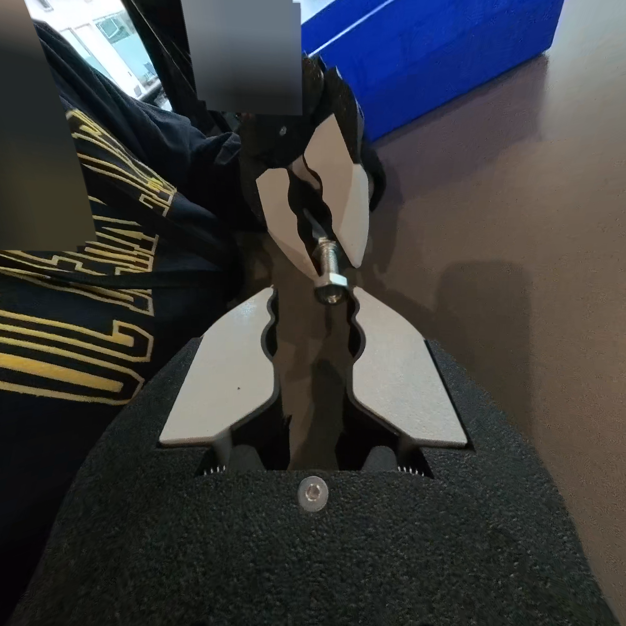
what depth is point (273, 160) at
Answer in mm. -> Looks like 187 mm.
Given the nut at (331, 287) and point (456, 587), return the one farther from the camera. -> the nut at (331, 287)
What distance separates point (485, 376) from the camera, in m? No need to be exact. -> 0.14 m.
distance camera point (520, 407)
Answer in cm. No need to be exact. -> Approximately 13 cm.
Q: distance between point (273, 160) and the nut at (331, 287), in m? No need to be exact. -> I'd say 0.12 m.
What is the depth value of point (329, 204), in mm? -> I'd estimate 151 mm.
